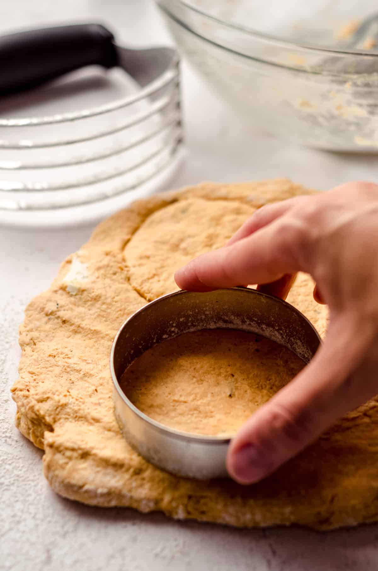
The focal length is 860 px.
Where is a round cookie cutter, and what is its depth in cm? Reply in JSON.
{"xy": [186, 321], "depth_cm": 32.8}
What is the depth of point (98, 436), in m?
0.295
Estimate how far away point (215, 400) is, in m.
0.299
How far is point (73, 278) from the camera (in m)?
0.354
